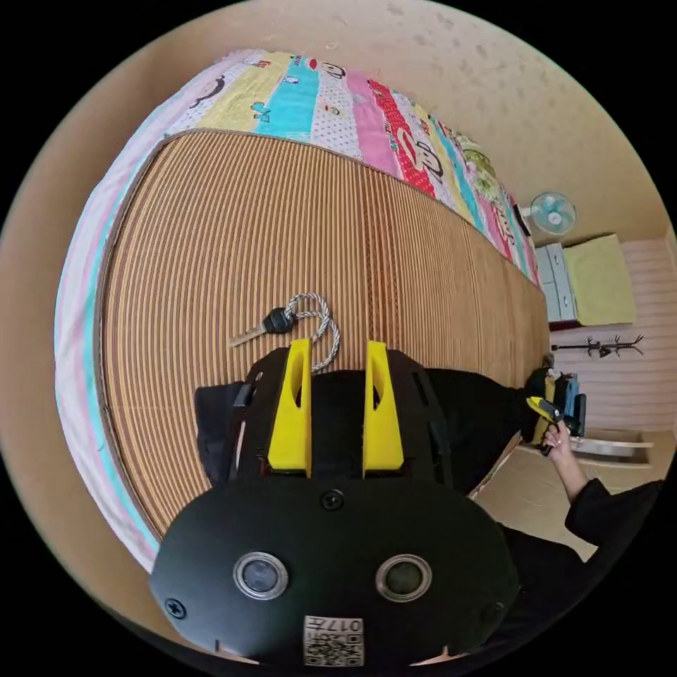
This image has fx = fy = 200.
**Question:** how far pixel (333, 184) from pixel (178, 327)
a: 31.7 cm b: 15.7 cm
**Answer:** a

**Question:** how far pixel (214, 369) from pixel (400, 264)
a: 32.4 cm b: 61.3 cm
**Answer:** a

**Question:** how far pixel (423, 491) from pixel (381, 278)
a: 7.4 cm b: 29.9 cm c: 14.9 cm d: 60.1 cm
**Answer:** b

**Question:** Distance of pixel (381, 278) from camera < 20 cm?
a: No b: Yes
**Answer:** a

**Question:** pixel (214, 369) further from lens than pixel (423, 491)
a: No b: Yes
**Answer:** b

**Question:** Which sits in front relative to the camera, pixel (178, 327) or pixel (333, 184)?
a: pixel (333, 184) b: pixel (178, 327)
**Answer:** b

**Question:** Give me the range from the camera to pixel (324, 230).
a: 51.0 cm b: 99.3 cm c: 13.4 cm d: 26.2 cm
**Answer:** d

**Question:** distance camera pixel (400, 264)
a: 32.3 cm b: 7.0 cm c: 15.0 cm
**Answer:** a

